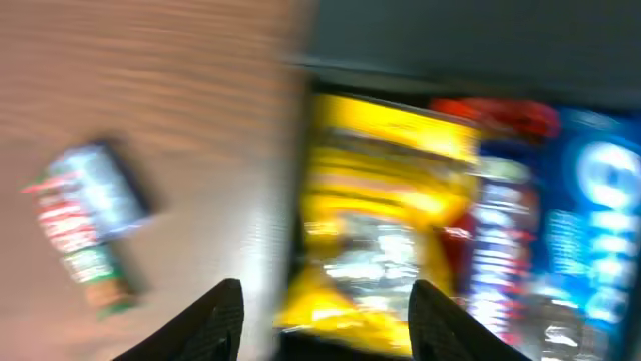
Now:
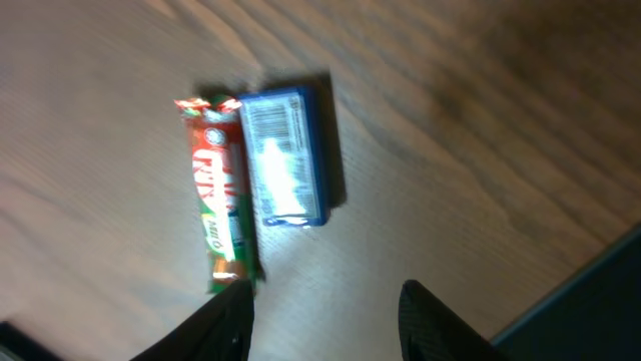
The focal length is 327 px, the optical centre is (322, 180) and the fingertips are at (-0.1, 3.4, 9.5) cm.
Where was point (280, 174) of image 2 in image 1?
[102, 198]
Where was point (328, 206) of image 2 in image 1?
[147, 209]
